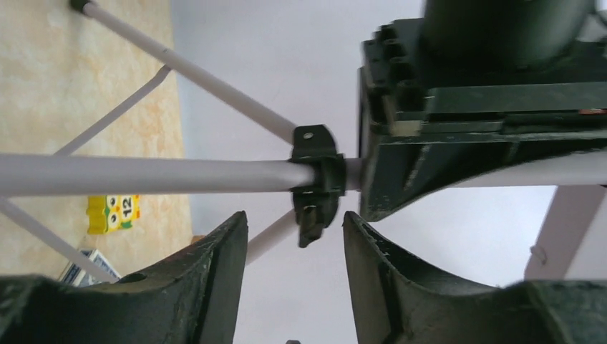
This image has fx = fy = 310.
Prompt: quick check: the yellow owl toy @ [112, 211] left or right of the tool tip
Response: left

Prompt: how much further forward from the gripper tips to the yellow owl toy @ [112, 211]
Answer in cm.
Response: 10.9

